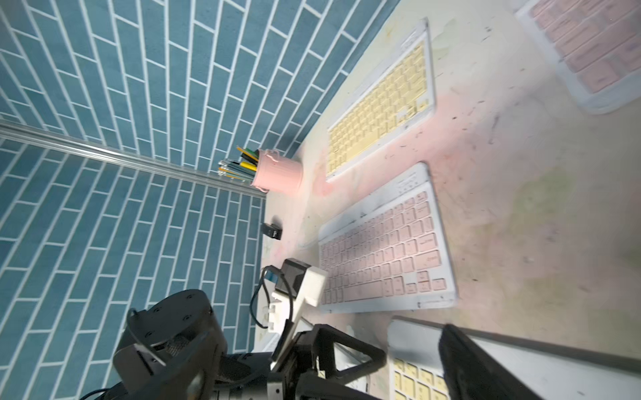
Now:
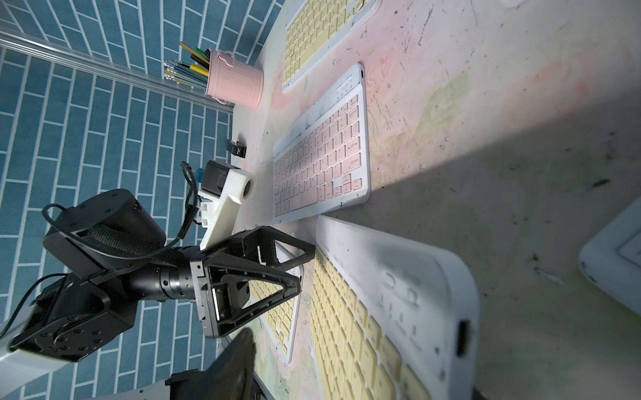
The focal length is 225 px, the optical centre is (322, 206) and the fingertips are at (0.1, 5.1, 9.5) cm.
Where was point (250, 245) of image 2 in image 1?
[315, 353]
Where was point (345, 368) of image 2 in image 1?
out of view
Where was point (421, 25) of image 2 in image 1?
[489, 128]
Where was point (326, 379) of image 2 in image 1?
out of view
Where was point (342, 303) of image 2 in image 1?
out of view
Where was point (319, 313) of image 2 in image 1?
out of view
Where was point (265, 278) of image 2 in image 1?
out of view
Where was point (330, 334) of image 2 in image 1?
out of view
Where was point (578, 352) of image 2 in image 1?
out of view
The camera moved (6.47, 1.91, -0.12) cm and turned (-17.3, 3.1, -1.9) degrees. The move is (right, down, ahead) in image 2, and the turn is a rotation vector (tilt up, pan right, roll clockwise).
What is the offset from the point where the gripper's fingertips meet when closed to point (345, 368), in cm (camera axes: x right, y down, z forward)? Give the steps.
In image 1: out of view, so can't triangulate
Depth by eye: about 12.4 cm
Right of the camera: about 1.2 cm
Down from the camera: about 8.3 cm
From the fingertips = (right, down, depth) - fingertips = (1.2, 8.3, 12.4) - (0.1, 5.1, 9.5) = (1.1, 3.2, 2.9) cm
Between the fingers? no
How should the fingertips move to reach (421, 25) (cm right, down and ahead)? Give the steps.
In image 1: (489, 128)
Lens distortion: small
Corrected for the turn = (489, 128) rotated by (17.3, -3.1, 1.9) degrees = (500, 52)
Disparity in x = 500 - 421 = 79 px
Pixels from centre = 500 - 322 = 178 px
Depth = (focal length * move right - pixels from centre * move ahead) / disparity = (225 * 6.47 - 178 * (-0.12)) / 79 = (1455.75 - (-21.36)) / 79 = 1477.11 / 79 = 18.7 cm
Right of the camera: about 8.2 cm
Down from the camera: about -14.1 cm
From the fingertips = (right, down, depth) - fingertips = (8.2, -14.1, 18.7) - (0.1, 5.1, 9.5) = (8.1, -19.2, 9.2) cm
Between the fingers? no
